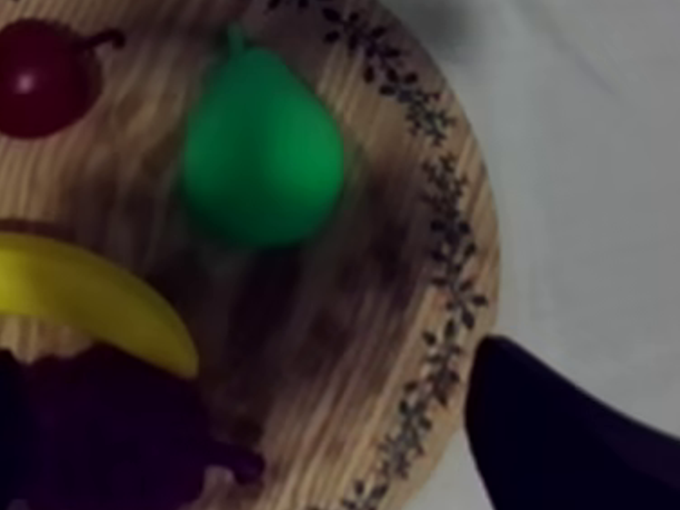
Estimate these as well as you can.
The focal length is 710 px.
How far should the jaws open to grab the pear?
About 2.4in.
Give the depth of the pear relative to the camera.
About 9.7in.
